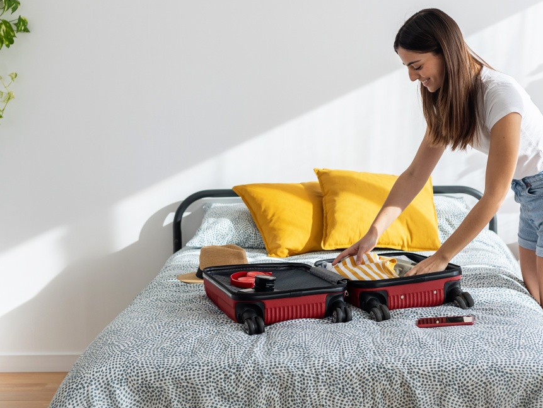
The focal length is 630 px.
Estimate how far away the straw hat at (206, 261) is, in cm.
209.0
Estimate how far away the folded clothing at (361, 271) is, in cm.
175.6
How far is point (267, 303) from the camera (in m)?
1.566
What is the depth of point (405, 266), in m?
1.784
